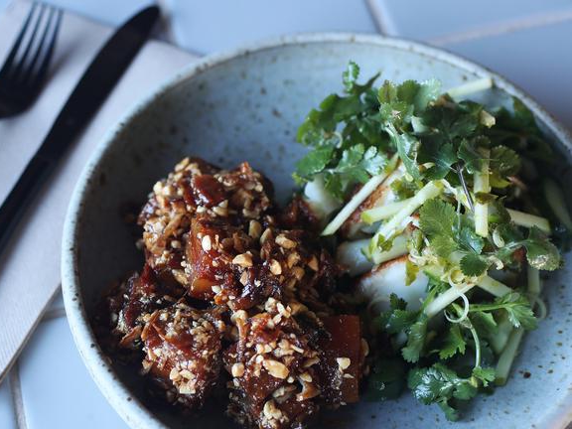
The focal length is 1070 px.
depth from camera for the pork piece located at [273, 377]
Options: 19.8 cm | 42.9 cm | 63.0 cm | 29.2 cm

42.9 cm

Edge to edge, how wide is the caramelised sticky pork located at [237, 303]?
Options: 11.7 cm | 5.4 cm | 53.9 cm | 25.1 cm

11.7 cm

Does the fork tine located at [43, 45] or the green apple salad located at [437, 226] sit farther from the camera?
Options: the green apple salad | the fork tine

the fork tine

